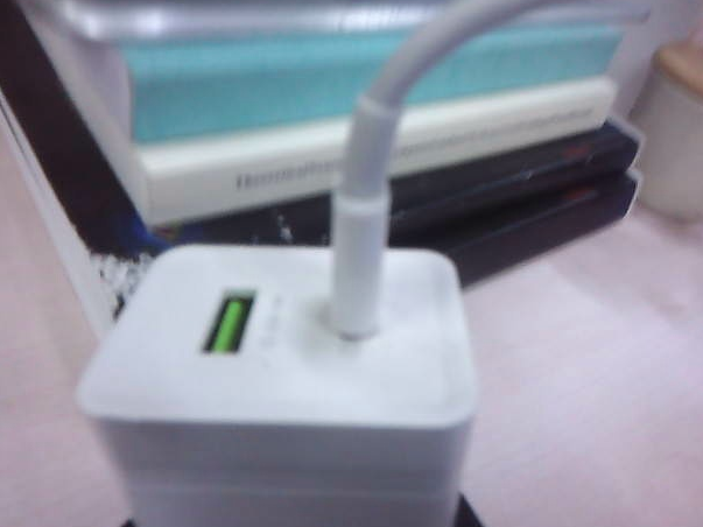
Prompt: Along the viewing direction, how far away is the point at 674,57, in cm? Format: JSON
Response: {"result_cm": 30.3}

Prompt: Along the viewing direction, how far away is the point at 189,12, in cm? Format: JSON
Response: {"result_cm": 14.9}

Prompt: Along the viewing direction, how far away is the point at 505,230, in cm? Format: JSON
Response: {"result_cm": 25.8}

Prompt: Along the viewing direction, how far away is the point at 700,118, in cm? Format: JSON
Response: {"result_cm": 29.3}

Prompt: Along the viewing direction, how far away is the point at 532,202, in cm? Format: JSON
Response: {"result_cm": 27.4}

